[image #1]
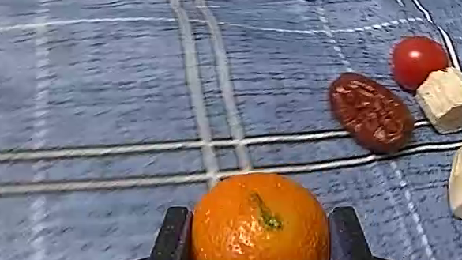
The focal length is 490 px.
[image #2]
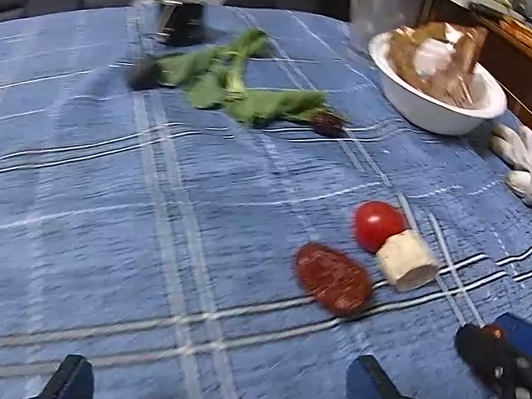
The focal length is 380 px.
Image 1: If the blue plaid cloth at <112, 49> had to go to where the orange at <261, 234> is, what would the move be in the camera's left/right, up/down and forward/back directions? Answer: Right: 2.9in, down: 2.1in and back: 4.9in.
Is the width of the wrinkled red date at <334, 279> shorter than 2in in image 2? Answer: Yep.
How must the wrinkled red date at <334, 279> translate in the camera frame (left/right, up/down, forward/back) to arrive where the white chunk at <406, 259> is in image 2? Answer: Right: 1.7in, up: 0.4in and forward: 0.1in.
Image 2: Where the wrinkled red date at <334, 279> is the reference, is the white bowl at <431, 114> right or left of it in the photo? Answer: Right.
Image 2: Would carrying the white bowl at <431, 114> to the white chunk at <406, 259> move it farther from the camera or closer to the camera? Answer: Closer.
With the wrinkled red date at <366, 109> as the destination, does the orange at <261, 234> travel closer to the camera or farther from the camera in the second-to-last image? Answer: Farther.
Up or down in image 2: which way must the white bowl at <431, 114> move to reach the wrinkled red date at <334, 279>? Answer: Down.
